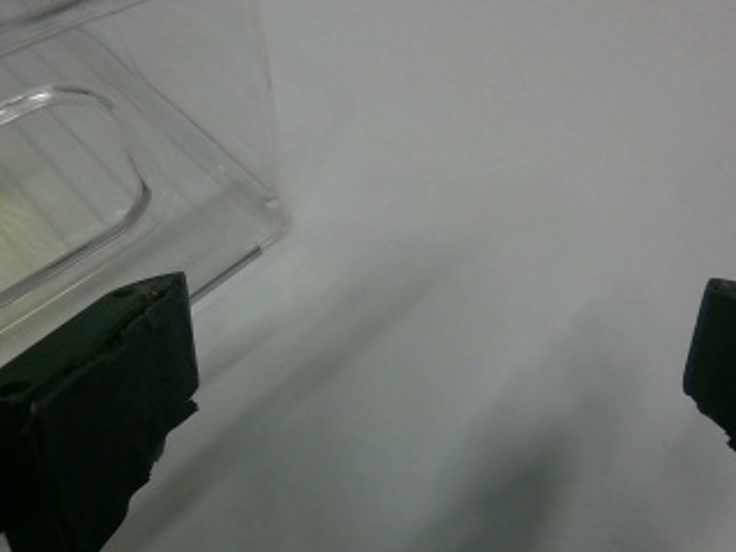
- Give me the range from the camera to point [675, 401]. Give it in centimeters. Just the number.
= 12.5
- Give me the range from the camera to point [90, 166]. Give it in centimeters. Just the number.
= 15.5
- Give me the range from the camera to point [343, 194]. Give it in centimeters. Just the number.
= 15.4
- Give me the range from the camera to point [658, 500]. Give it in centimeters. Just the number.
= 11.3
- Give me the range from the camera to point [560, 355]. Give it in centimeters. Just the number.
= 13.0
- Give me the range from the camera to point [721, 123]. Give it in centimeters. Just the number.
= 17.9
